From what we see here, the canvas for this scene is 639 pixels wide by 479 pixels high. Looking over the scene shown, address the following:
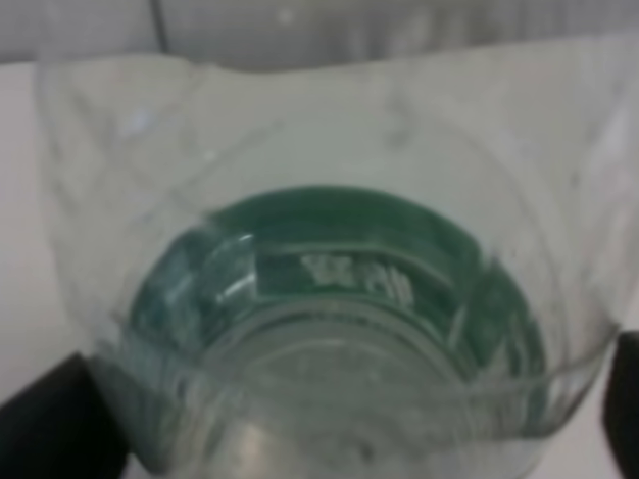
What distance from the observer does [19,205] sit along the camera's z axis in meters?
0.227

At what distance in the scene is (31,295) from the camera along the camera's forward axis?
0.641 ft

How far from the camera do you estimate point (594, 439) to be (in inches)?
6.68

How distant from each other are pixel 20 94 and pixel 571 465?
10.44 inches

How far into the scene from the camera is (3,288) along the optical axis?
0.195 m

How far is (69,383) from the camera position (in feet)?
0.335

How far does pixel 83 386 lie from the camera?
104 mm

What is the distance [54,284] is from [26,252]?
1.9 cm

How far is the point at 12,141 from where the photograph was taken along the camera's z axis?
25.5cm

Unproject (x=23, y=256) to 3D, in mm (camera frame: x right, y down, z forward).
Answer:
(-98, 6, 208)

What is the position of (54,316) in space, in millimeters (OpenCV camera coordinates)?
(-81, 23, 191)

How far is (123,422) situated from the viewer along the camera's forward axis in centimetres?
12.2

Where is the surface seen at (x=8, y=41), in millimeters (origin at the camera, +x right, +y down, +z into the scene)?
(-150, -96, 304)

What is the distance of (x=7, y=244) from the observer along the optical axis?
21.0 cm
